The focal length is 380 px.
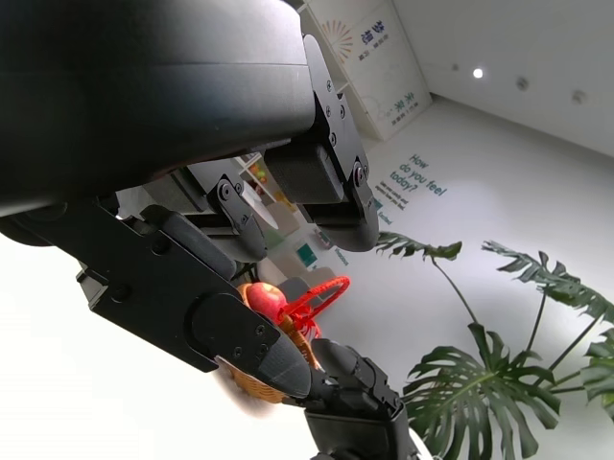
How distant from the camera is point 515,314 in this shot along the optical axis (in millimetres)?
2402

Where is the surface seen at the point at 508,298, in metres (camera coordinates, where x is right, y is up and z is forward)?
(1.294, -0.451, 2.484)

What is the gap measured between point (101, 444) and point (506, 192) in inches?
124.31

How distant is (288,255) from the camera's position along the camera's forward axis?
148.88 inches

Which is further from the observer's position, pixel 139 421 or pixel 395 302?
pixel 395 302

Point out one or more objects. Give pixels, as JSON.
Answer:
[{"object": "apple", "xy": [266, 299]}]

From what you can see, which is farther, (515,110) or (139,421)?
(515,110)

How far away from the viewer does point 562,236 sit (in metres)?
2.509

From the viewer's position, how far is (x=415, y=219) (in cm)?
329.1

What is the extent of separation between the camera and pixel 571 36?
2.173m

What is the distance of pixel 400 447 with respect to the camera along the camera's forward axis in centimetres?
28.1

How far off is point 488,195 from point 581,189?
0.614 m

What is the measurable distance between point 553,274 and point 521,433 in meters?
1.041

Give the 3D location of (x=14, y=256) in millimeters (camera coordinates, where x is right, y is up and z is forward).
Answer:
(-282, -25, 357)

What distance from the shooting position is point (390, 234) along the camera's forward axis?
7.076 ft

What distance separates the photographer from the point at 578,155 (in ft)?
9.003

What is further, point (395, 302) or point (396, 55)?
point (396, 55)

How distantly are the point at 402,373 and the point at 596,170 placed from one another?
1.950 m
